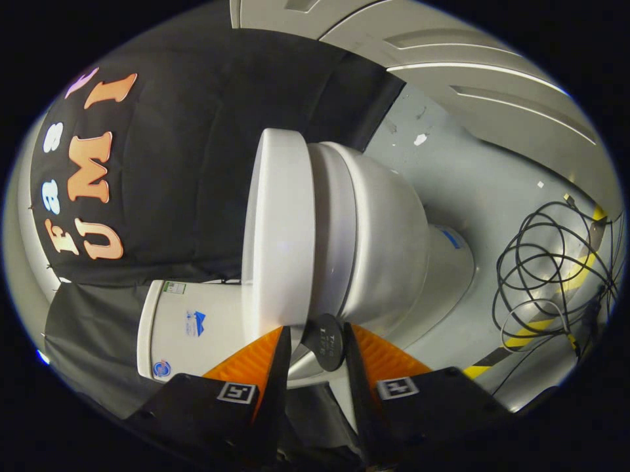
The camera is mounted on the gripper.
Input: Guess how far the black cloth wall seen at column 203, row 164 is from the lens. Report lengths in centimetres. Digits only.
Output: 88.3
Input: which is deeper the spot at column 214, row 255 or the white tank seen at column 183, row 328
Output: spot at column 214, row 255
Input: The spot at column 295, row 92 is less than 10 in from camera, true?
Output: No.
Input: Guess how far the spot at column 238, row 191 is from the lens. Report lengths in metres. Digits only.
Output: 1.085
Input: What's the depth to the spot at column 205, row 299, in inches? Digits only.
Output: 20.3
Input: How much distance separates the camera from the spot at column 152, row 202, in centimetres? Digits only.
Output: 88.2
